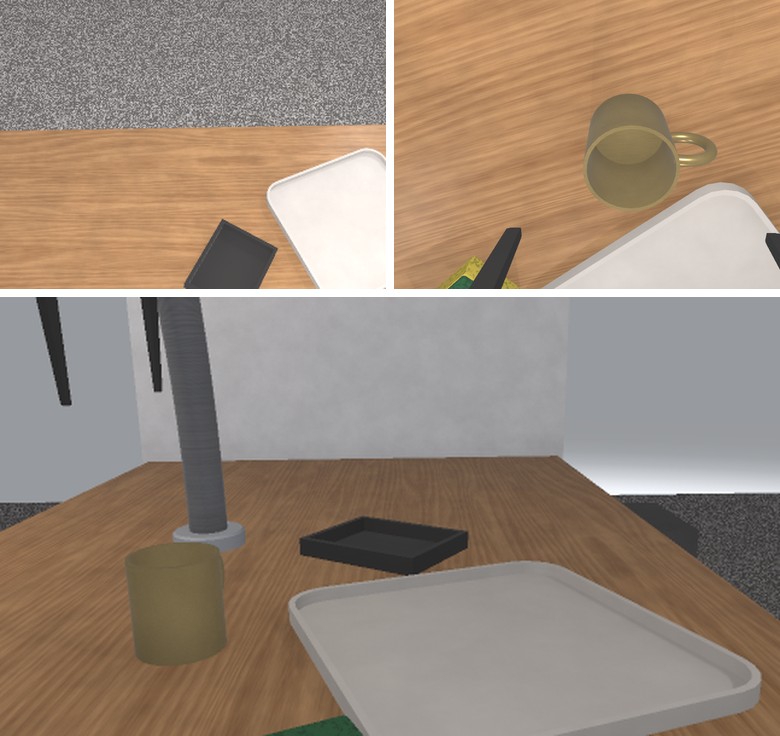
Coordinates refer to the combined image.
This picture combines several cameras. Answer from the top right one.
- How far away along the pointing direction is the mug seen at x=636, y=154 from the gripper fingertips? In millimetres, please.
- 206mm
